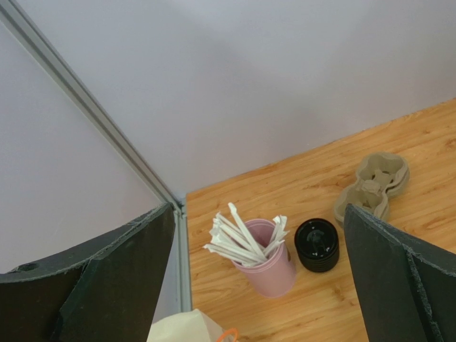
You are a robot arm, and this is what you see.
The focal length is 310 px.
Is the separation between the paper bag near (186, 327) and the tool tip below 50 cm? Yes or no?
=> yes
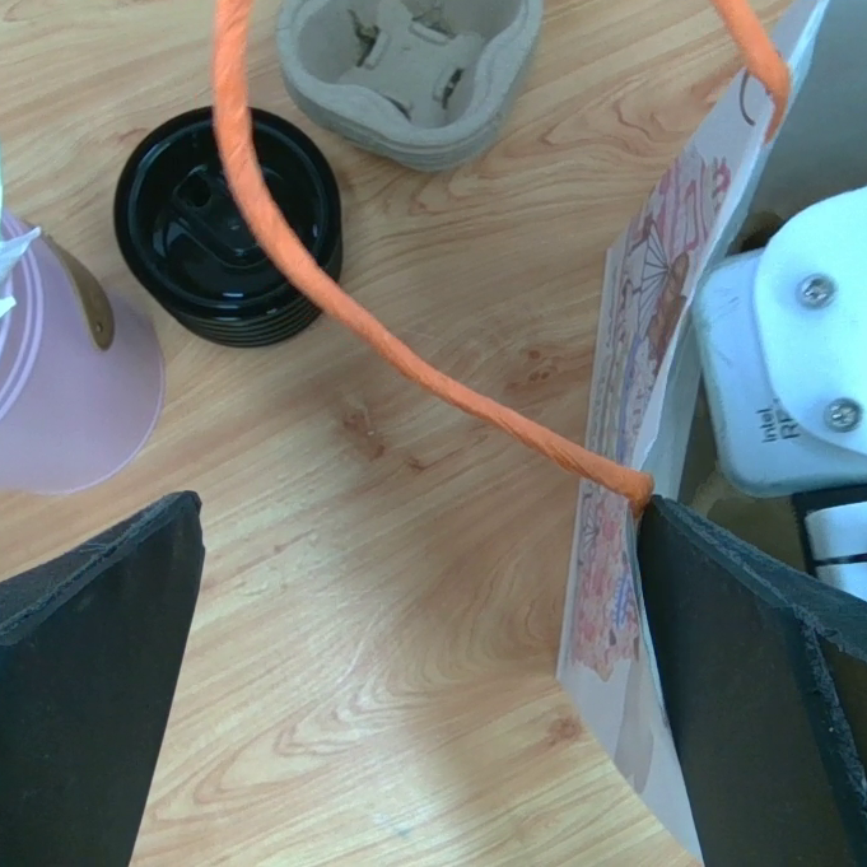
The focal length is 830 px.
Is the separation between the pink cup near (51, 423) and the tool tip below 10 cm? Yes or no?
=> no
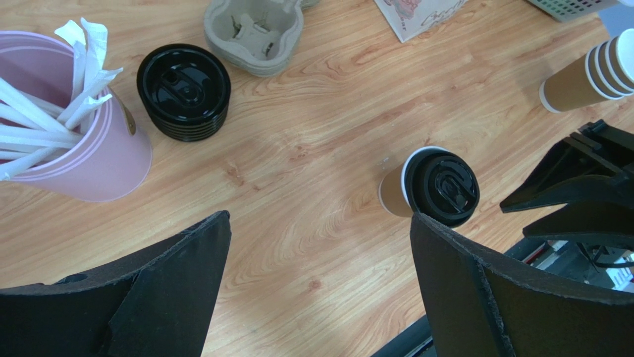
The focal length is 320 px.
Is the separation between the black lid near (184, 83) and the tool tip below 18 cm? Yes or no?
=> no
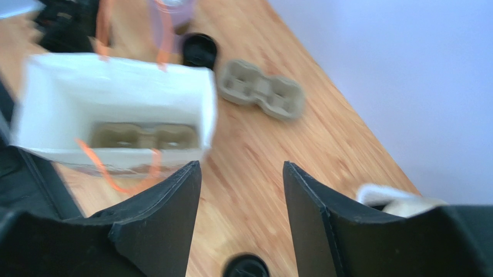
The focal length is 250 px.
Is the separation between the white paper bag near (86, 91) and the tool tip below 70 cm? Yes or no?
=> yes
